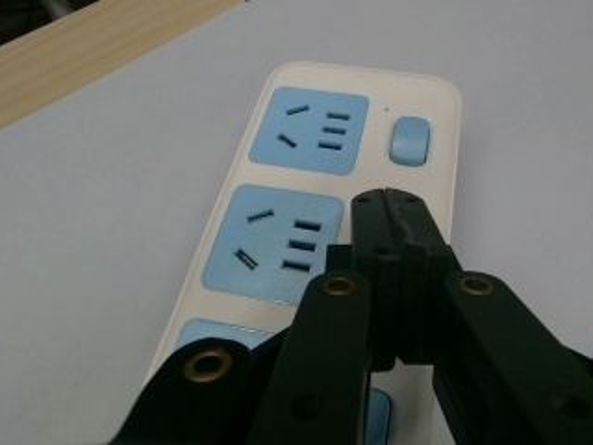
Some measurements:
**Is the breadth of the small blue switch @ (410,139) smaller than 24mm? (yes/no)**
Yes

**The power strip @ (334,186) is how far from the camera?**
122mm

